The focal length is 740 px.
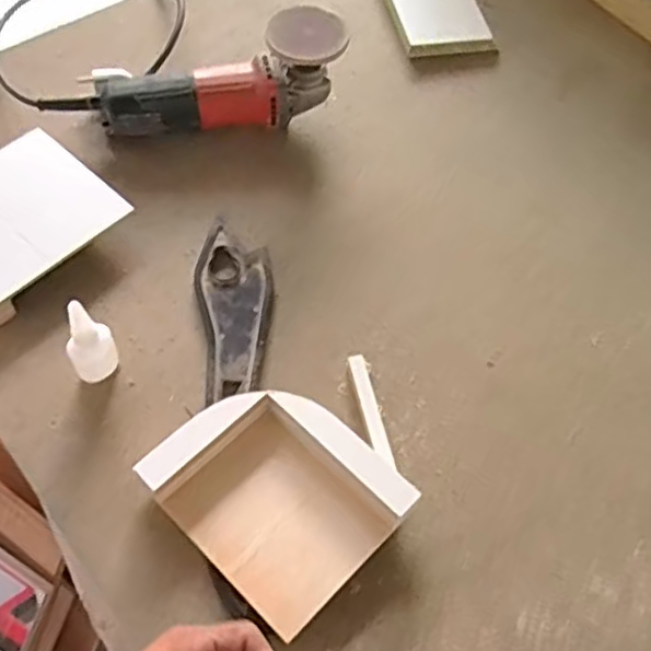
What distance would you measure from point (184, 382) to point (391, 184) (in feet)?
1.00

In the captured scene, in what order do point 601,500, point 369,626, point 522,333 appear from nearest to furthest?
1. point 369,626
2. point 601,500
3. point 522,333

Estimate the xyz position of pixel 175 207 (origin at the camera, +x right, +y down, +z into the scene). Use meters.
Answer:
(-0.152, -0.120, 0.748)

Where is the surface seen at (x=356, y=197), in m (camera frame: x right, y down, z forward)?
(0.032, -0.134, 0.773)

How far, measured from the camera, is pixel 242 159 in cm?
78.1

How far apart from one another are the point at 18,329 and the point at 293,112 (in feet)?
1.18

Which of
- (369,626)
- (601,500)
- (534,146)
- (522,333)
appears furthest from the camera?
(534,146)

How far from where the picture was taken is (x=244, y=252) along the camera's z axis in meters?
0.73

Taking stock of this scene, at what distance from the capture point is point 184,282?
27.93 inches

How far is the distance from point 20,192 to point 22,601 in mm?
547

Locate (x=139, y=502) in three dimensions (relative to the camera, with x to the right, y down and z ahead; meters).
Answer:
(-0.153, 0.146, 0.600)

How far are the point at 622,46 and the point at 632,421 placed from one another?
50.2 cm

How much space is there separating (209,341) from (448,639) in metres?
0.32

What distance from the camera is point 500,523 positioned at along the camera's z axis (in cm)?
62.1

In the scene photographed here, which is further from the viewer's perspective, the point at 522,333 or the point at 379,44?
the point at 379,44

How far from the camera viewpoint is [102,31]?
0.87 m

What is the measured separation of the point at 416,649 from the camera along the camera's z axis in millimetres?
565

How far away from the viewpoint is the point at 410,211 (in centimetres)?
76.7

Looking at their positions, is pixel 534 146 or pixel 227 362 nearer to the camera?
pixel 227 362

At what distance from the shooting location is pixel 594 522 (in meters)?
0.63

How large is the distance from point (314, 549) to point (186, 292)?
10.81 inches

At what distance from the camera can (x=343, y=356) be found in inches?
27.05

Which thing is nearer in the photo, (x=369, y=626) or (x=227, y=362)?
(x=369, y=626)
